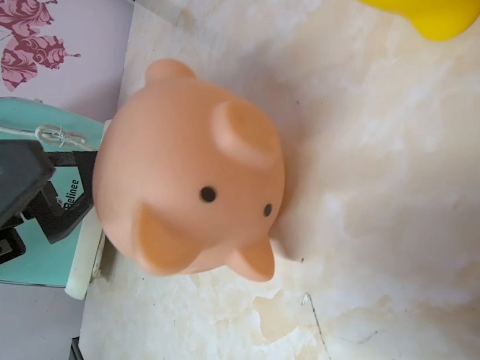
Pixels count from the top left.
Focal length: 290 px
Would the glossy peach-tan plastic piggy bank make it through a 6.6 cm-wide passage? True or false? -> False.
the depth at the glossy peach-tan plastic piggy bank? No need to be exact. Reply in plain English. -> Seen from the camera, the glossy peach-tan plastic piggy bank lies at a depth of 13 cm.
